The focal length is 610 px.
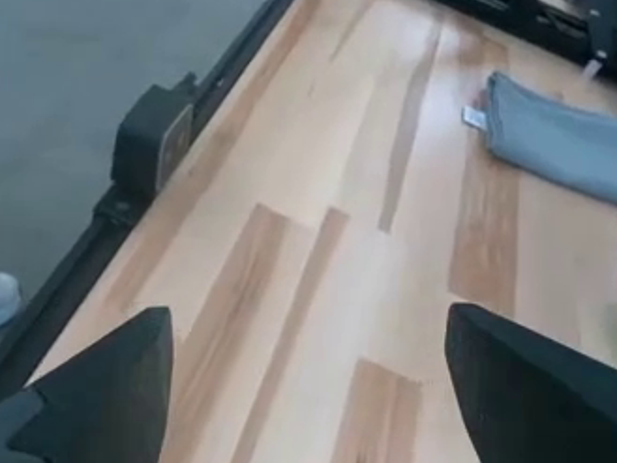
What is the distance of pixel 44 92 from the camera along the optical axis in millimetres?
1606

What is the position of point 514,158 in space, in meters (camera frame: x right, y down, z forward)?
(0.164, -0.059, 0.504)

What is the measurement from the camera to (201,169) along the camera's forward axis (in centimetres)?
38.5

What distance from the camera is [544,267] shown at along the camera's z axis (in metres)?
0.44

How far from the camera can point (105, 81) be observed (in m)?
1.72

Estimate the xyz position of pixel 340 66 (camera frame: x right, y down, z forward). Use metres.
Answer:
(0.026, -0.140, 0.519)

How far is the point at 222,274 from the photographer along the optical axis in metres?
0.34

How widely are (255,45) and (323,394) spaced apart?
1.001 feet

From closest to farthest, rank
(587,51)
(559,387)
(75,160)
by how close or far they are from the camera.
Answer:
(559,387) < (587,51) < (75,160)

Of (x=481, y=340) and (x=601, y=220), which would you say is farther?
(x=601, y=220)

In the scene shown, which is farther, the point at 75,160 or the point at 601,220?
the point at 75,160

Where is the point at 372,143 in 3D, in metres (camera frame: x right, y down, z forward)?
(0.047, -0.066, 0.464)

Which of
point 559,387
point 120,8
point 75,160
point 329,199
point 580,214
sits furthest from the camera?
point 120,8

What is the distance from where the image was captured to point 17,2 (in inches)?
71.74

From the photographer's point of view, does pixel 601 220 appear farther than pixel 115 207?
Yes

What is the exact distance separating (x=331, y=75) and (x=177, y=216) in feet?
0.71

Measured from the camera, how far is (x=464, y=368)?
0.10m

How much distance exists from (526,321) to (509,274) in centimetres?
3.6

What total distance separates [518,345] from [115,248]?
0.888 ft

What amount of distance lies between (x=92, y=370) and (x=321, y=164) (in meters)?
0.36

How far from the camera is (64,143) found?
4.973 ft

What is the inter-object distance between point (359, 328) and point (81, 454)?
0.940ft

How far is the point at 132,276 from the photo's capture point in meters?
0.32
